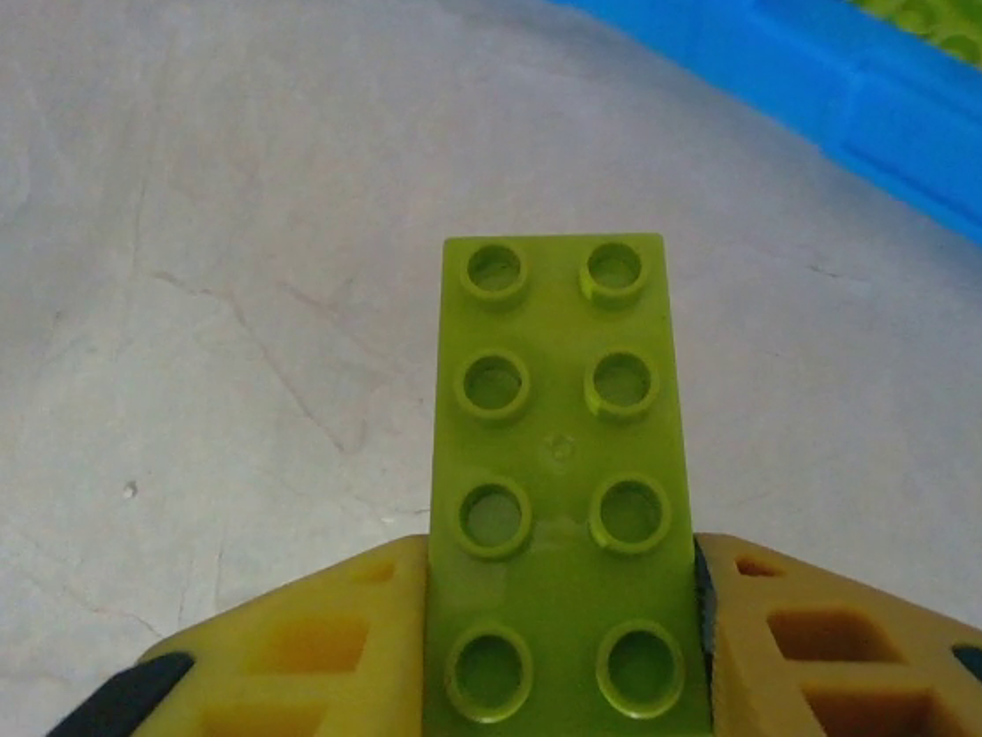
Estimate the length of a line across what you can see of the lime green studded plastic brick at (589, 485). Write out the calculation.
Physical size ~ 3.0 cm
Edges: (432, 485), (686, 485)
Size in pixels = 686 - 432 = 254 px
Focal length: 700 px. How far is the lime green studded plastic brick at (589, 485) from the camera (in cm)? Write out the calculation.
Distance = focal length * physical size / size in pixels = 700 * 3.0 / 254 = 8.3 cm
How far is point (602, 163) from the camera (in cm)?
20.7
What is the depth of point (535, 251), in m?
0.096
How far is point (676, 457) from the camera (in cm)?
8.4
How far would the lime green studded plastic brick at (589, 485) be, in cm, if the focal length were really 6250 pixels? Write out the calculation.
Distance = focal length * physical size / size in pixels = 6250 * 3.0 / 254 = 73.8 cm
